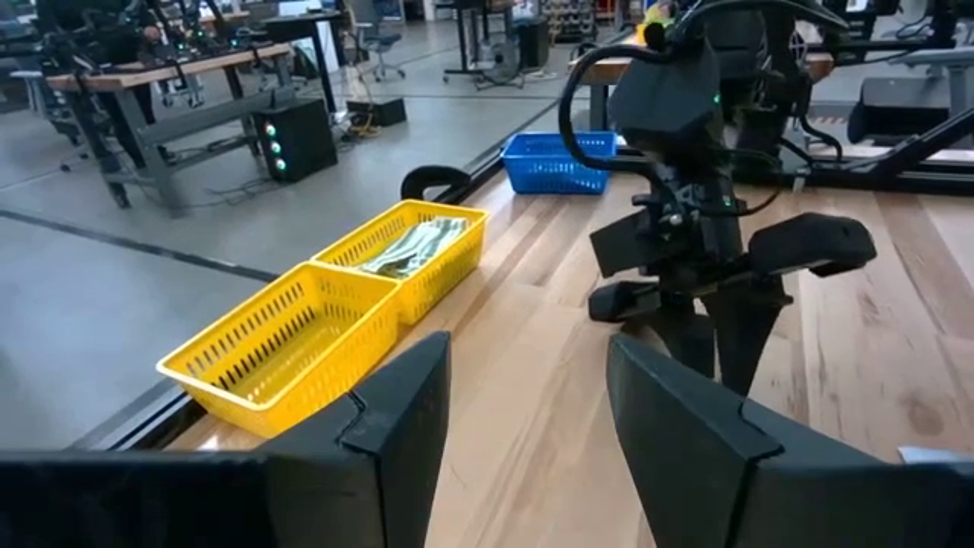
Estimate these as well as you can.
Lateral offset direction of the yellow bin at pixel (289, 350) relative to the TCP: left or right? Left
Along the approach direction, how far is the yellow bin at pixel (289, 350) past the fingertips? 28.8cm
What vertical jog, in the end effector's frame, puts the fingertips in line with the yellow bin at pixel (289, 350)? Down: 15.1cm
